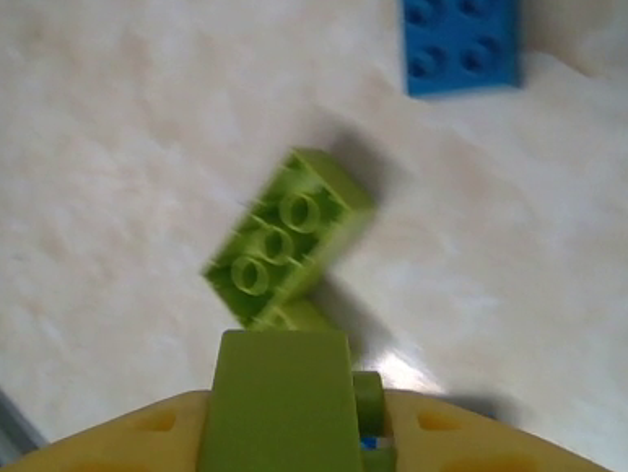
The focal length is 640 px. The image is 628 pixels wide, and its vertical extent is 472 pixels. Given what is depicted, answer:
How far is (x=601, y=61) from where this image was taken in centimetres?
18.5

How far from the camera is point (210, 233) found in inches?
10.58

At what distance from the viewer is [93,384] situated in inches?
12.50

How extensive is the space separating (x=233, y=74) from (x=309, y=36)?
3.8 centimetres

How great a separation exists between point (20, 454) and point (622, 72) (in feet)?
1.13

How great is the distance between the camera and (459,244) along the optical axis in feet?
0.70

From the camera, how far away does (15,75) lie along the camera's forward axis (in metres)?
0.33

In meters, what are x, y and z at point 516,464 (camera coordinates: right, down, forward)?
(0.022, 0.025, 0.074)

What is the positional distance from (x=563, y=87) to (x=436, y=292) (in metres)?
0.08

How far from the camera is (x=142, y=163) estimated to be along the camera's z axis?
0.942 feet

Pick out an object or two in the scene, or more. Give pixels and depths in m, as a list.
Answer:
- held green brick [277, 412]: 0.086 m
- table [87, 0]: 0.299 m

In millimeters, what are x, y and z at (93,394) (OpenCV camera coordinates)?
(-109, 78, 318)

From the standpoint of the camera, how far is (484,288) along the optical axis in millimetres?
210

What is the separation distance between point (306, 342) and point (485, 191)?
125mm

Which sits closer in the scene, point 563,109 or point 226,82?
point 563,109

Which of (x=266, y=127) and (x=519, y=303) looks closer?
(x=519, y=303)

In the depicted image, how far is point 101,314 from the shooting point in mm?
311

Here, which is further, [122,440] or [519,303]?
[519,303]
